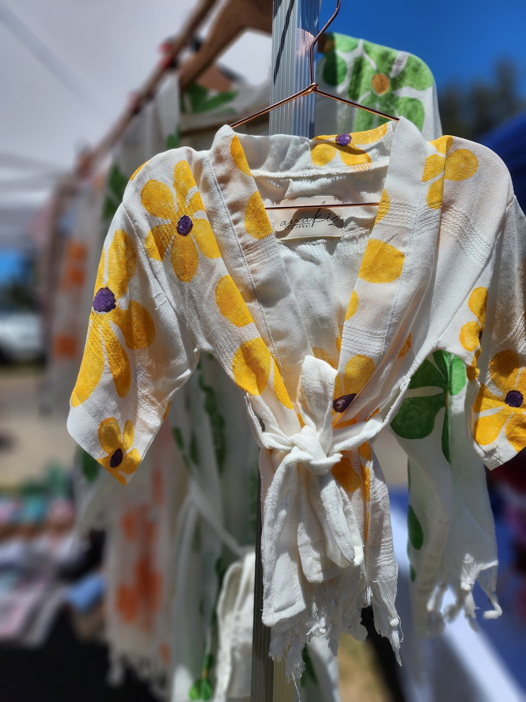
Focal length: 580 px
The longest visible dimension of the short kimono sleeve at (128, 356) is 8.8 inches.
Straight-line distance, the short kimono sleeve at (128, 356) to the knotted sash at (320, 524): 8.0 inches.
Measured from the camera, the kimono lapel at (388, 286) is 18.1 inches away.
